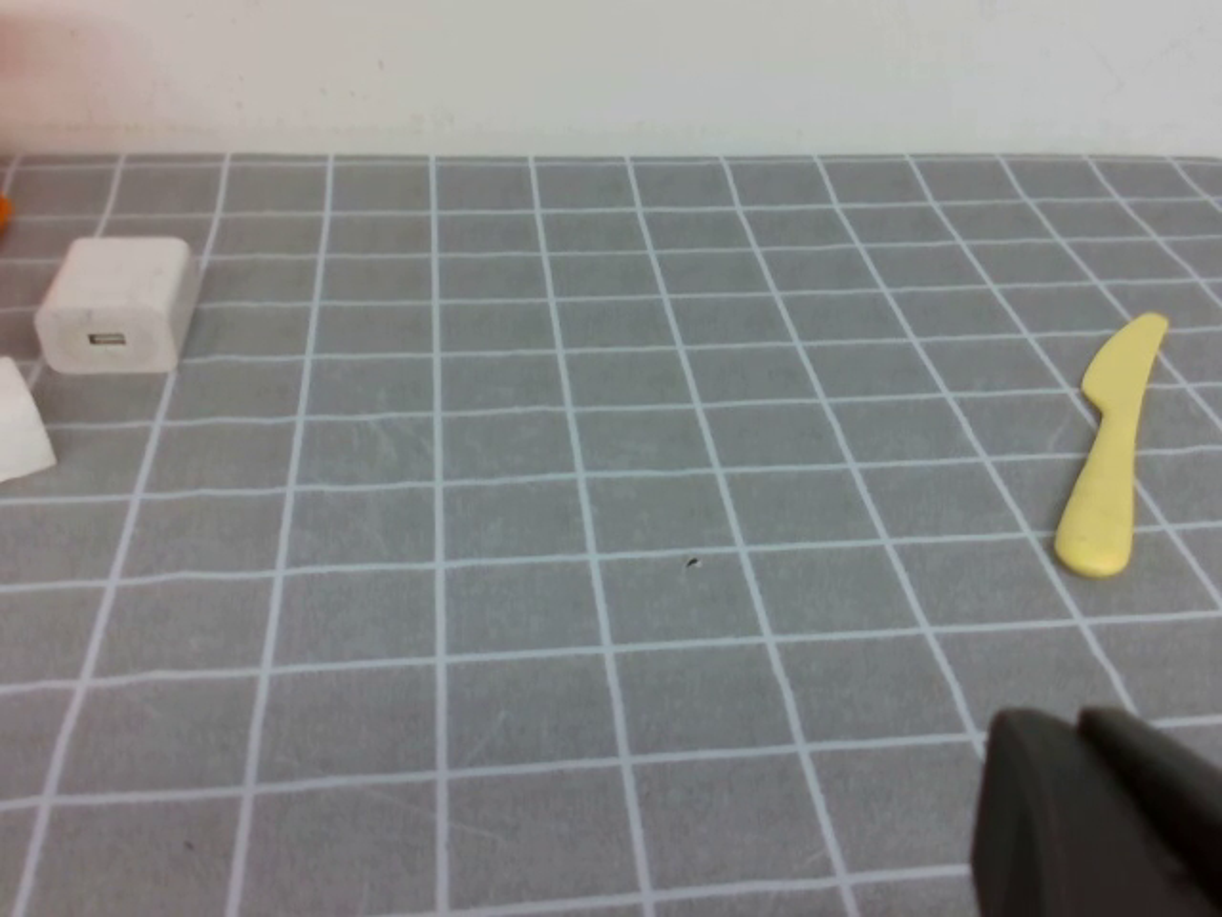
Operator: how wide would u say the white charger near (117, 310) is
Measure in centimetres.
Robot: Approx. 5.5 cm.
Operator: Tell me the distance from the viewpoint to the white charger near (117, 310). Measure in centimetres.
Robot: Approx. 42.4 cm.
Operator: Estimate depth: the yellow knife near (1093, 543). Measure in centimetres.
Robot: Approx. 39.6 cm.
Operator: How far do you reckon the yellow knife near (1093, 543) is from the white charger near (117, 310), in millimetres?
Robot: Approx. 354 mm.
